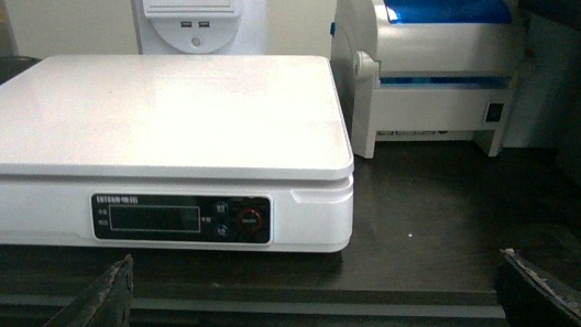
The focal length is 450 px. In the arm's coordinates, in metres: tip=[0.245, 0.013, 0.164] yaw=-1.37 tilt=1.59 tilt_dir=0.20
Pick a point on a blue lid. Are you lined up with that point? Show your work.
Blue lid: pixel (461, 11)
Going straight down, the gripper lands: below the picture
Gap right in the picture ≈ 0.182 m
Gap up in the picture ≈ 0.396 m
Picture right, in the arm's axes = (cos(yaw), sin(yaw)) = (cos(-1.37), sin(-1.37)) = (0.199, -0.980)
Picture up, in the arm's axes = (-sin(yaw), cos(yaw)) = (0.980, 0.199)
Move = gap right · picture right + gap up · picture up = 0.182 · (0.199, -0.980) + 0.396 · (0.980, 0.199) = (0.424, -0.100) m
Target = tip + move = (0.245, 0.013) + (0.424, -0.100) = (0.669, -0.087) m
Length of the move = √(0.424² + (-0.100)²) = 0.436 m
Lined up (within 0.02 m)? 0.436 ≥ 0.02, so no
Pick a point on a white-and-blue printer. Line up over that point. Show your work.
White-and-blue printer: pixel (427, 55)
Going straight down, the gripper lands: below the picture
Gap right in the picture ≈ 0.146 m
Gap up in the picture ≈ 0.370 m
Picture right, in the arm's axes = (cos(yaw), sin(yaw)) = (cos(-1.37), sin(-1.37)) = (0.199, -0.980)
Picture up, in the arm's axes = (-sin(yaw), cos(yaw)) = (0.980, 0.199)
Move = gap right · picture right + gap up · picture up = 0.146 · (0.199, -0.980) + 0.370 · (0.980, 0.199) = (0.392, -0.069) m
Target = tip + move = (0.245, 0.013) + (0.392, -0.069) = (0.637, -0.056) m
Length of the move = √(0.392² + (-0.069)²) = 0.398 m
Lined up already (within 0.02 m)? 0.398 ≥ 0.02, so no
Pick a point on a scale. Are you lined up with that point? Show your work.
Scale: pixel (9, 182)
Going straight down, the gripper lands: below the picture
Gap right in the picture ≈ -0.204 m
Gap up in the picture ≈ 0.206 m
Picture right, in the arm's axes = (cos(yaw), sin(yaw)) = (cos(-1.37), sin(-1.37)) = (0.199, -0.980)
Picture up, in the arm's axes = (-sin(yaw), cos(yaw)) = (0.980, 0.199)
Move = gap right · picture right + gap up · picture up = -0.204 · (0.199, -0.980) + 0.206 · (0.980, 0.199) = (0.161, 0.241) m
Target = tip + move = (0.245, 0.013) + (0.161, 0.241) = (0.406, 0.254) m
Length of the move = √(0.161² + 0.241²) = 0.290 m
Lined up (within 0.02 m)? 0.290 ≥ 0.02, so no
